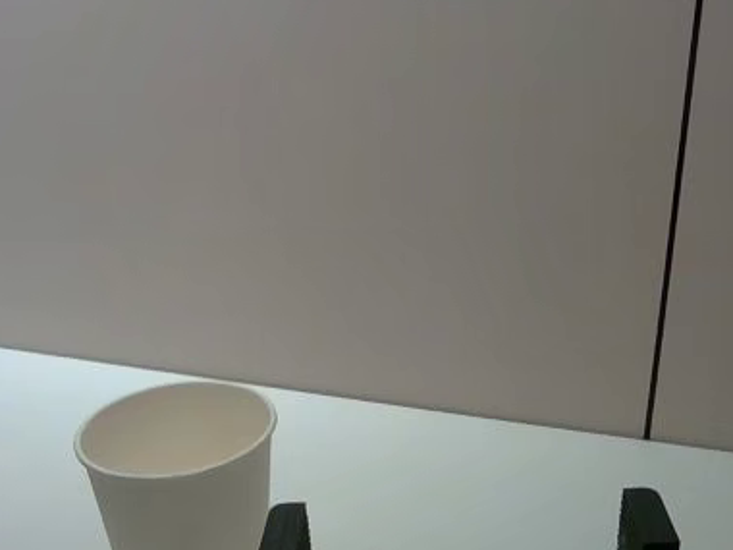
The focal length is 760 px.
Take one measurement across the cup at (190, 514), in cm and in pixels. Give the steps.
Physical size ≈ 7.2 cm
Opposite edges: (110, 540), (268, 489)
Size in the image = √((268 − 110)² + (540 − 489)²) = 166 px
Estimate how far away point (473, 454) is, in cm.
54.4
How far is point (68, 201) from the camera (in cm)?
60.7
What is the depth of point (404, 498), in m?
0.49
